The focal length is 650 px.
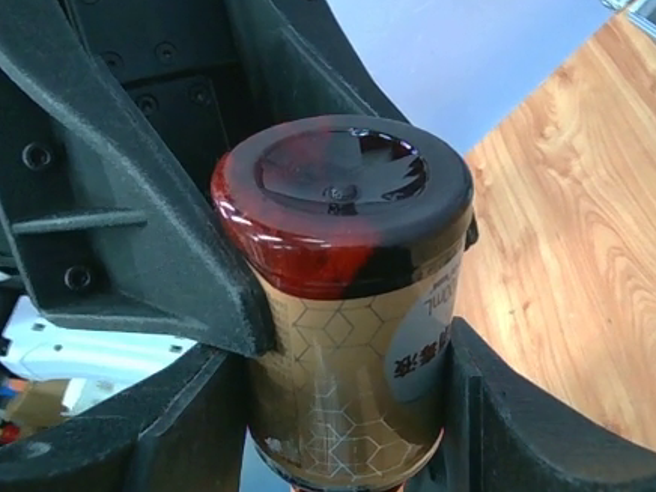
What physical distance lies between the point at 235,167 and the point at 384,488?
69 mm

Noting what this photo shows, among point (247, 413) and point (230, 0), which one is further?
point (230, 0)

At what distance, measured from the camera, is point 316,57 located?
0.494 ft

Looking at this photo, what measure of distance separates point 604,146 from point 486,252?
133 millimetres

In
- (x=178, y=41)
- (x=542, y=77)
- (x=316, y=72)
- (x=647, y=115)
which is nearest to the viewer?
(x=316, y=72)

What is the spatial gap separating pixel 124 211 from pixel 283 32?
59 mm

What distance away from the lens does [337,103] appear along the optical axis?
147mm

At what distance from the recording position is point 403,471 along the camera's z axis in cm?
12.7

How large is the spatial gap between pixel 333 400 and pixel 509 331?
16.30 inches

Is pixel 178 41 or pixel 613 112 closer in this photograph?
pixel 178 41

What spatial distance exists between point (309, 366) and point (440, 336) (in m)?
0.024

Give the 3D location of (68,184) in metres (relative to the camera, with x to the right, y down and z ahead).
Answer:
(-0.059, -0.014, 0.153)

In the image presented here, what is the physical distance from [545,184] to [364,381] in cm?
47.1

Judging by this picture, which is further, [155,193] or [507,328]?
[507,328]

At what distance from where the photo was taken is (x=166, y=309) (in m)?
0.132

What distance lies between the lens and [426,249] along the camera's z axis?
0.098 meters

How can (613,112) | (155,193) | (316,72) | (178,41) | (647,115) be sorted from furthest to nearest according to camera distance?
(613,112) → (647,115) → (178,41) → (316,72) → (155,193)

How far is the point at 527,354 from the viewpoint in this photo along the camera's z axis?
0.474 m

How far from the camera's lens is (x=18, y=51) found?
128 millimetres

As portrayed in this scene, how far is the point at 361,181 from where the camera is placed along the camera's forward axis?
0.108 m

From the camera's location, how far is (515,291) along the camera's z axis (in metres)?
0.513

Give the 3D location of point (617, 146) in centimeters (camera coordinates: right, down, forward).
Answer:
(22.7, -7.8, 49.0)

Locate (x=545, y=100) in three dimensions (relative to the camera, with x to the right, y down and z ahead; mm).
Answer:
(203, -136, 590)
